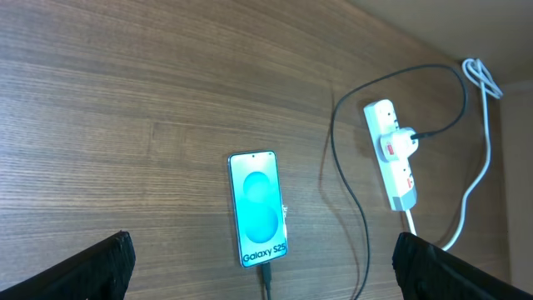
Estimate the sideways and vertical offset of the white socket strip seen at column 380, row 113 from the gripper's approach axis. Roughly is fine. 8 inches right, 3 inches down
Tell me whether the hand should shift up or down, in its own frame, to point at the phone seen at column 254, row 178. down
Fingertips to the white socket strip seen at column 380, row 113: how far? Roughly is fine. approx. 18 inches
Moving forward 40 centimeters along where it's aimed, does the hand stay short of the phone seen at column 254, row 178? nope
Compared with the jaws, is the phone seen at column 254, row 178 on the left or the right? left
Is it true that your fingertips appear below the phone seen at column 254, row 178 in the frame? yep
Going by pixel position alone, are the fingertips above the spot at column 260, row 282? yep
